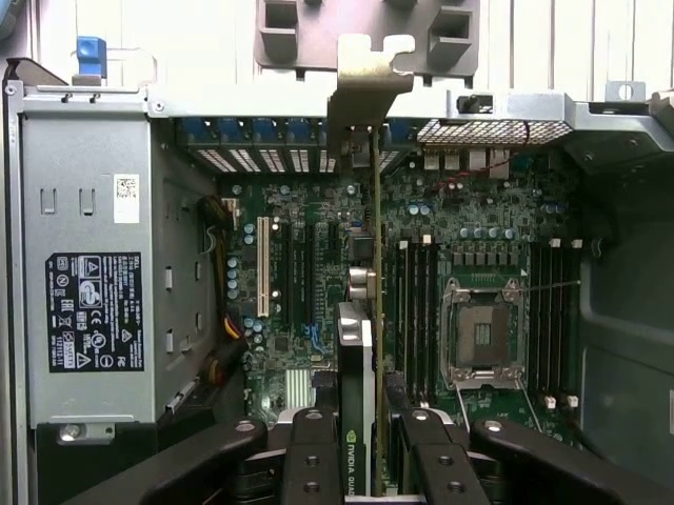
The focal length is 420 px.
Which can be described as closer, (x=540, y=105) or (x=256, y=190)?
(x=540, y=105)

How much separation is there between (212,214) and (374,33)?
23.4cm

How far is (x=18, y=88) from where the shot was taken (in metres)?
0.212

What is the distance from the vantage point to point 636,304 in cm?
31.9

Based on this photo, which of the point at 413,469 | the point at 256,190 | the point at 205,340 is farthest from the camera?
the point at 256,190

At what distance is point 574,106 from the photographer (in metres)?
0.237

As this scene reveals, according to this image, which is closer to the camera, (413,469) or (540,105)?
(413,469)

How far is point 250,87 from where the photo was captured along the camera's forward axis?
0.216 meters

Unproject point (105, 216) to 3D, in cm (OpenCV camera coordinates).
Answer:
(-12.2, -2.2, 21.8)

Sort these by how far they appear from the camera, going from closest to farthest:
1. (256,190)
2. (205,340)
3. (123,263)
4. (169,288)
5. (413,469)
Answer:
(413,469) < (123,263) < (169,288) < (205,340) < (256,190)

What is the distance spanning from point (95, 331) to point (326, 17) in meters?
0.331

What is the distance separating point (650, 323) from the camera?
305 mm

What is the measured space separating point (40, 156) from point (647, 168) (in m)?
0.382

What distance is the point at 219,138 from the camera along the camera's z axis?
255 millimetres

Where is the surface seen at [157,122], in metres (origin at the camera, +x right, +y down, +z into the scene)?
(-0.098, -0.074, 0.226)

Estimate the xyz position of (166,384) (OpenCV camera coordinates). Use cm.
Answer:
(-9.9, 7.4, 24.2)

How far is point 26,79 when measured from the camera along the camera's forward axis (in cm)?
21.7

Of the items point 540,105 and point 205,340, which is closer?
point 540,105

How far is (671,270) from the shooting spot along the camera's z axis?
11.24 inches

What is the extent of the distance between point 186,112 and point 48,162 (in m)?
0.078

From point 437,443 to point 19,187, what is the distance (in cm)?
23.7

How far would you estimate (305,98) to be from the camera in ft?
0.713

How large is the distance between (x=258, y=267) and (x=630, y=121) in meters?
0.279
